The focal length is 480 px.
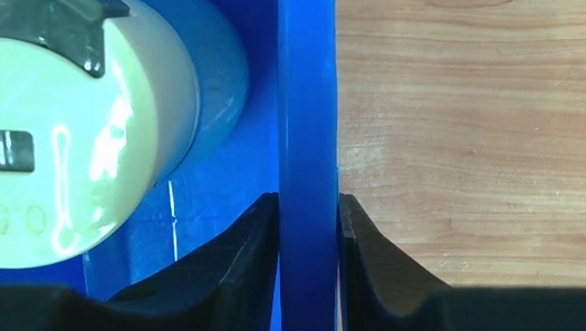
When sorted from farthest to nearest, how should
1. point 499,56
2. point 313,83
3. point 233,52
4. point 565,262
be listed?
point 565,262
point 499,56
point 233,52
point 313,83

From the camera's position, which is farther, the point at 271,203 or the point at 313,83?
the point at 271,203

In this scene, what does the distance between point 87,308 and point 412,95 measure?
163mm

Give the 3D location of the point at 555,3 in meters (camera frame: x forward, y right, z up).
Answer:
(0.178, 0.103, 0.063)

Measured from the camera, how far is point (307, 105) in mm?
115

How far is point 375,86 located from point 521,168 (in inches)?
2.84

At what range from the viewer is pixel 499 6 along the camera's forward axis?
0.177 meters

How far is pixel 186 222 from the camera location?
19.3cm

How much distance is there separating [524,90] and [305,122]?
0.383 feet

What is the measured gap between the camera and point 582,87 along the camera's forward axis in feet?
0.612

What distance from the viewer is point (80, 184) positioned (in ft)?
0.274

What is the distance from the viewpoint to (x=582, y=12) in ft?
0.586

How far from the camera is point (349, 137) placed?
0.190m

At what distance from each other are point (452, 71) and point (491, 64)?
0.63 inches

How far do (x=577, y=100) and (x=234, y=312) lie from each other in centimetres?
17.2

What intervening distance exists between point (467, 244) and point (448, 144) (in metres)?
0.046

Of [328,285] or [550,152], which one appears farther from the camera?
[550,152]

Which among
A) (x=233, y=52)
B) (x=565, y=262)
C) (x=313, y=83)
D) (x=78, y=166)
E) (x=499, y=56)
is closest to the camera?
(x=78, y=166)

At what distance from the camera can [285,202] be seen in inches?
4.65

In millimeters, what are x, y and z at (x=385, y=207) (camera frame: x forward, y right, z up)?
(198, 39, -17)

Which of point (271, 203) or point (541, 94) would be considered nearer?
point (271, 203)

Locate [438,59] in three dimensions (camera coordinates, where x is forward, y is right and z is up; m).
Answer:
(0.183, 0.057, 0.042)

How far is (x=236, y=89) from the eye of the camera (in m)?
0.162
